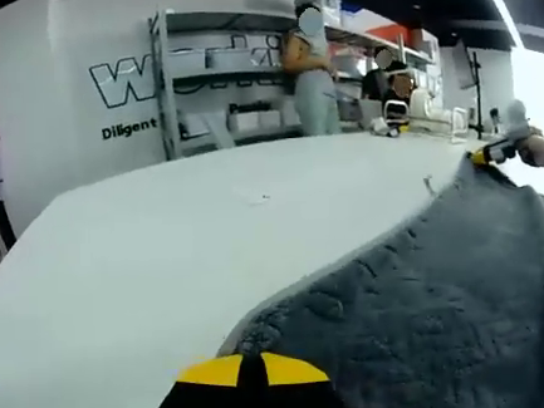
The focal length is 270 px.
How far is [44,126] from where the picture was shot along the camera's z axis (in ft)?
3.882

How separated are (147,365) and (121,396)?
2.4 centimetres

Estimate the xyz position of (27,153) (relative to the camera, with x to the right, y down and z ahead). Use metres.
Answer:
(-1.537, -0.398, 1.149)

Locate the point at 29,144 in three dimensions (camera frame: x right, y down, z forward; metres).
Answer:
(-1.513, -0.452, 1.146)

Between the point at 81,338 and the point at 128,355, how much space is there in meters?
0.045

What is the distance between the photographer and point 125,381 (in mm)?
101

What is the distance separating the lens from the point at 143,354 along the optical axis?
0.391 ft

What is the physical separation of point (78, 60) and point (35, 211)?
103.3cm

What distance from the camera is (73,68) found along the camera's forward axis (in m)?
1.201

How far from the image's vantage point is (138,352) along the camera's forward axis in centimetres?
12.0

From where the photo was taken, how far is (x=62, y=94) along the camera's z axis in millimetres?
1204

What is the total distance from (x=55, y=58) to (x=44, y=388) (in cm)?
195.1

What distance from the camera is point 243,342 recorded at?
12.4 cm

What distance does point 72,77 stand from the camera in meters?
1.212

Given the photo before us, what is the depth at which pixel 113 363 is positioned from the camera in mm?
111

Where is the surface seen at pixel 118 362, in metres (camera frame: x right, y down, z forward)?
(-0.086, 0.087, 0.112)

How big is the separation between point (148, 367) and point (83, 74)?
1.859 m
